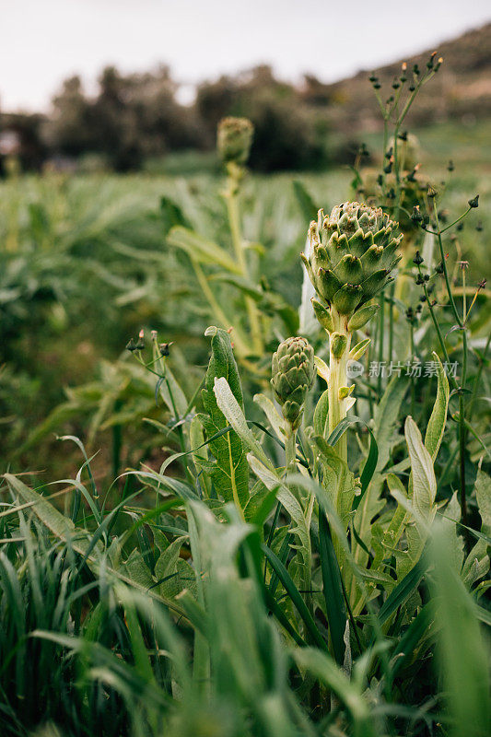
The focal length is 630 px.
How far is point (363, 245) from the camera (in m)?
0.501
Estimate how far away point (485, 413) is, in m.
0.741
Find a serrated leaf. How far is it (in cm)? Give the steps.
Pixel: (216, 422)
Endpoints: (216, 328), (239, 507)
Apparent size = √((239 - 216)² + (507 - 328)²) = 180 px
True size ≈ 15.9 cm
Depth = focal length × true size / apparent size = 630 × 15.9 / 180 = 55.6 cm
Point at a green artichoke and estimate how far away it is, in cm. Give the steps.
Pixel: (351, 255)
Endpoints: (328, 320), (367, 205)
Apparent size = √((367 - 328)² + (320 - 205)²) = 121 px
True size ≈ 9.8 cm
Depth = focal length × true size / apparent size = 630 × 9.8 / 121 = 51.0 cm
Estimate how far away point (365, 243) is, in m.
0.500
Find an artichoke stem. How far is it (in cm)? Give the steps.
Pixel: (241, 256)
Endpoints: (228, 171), (258, 354)
Apparent size = √((258 - 228)² + (354 - 171)²) = 185 px
True size ≈ 30.3 cm
Depth = focal length × true size / apparent size = 630 × 30.3 / 185 = 103.2 cm
